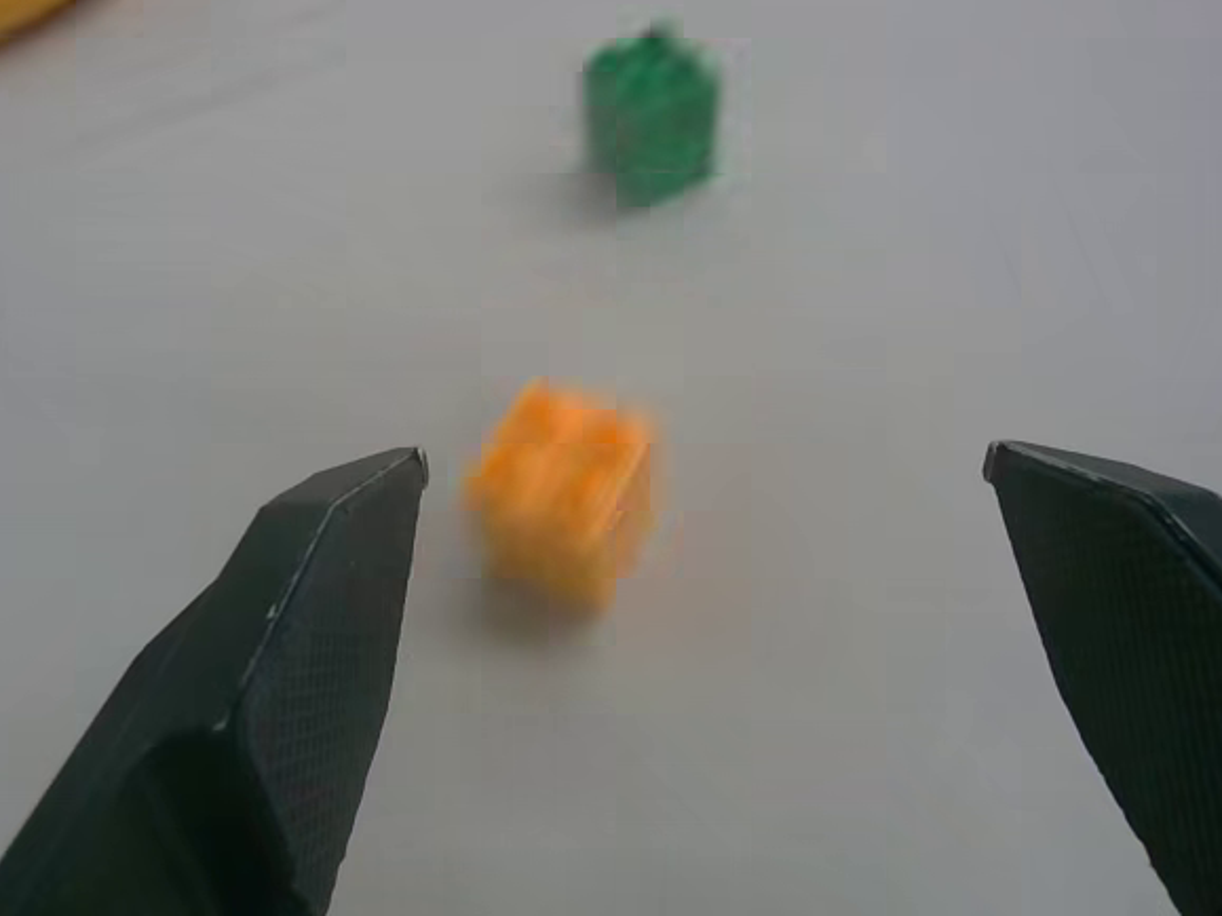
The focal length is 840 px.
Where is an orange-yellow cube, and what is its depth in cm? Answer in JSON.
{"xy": [560, 486], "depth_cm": 17.2}
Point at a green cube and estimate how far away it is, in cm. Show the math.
Location: (655, 117)
Opposite edges: (652, 28), (652, 205)
Size in pixels = 205 − 28 = 177 px
Physical size ≈ 5.4 cm
Distance = focal length × physical size ÷ size in pixels = 840 × 5.4 ÷ 177 = 25.6 cm
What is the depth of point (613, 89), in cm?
25.0
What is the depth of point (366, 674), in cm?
7.8
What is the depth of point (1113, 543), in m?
0.077
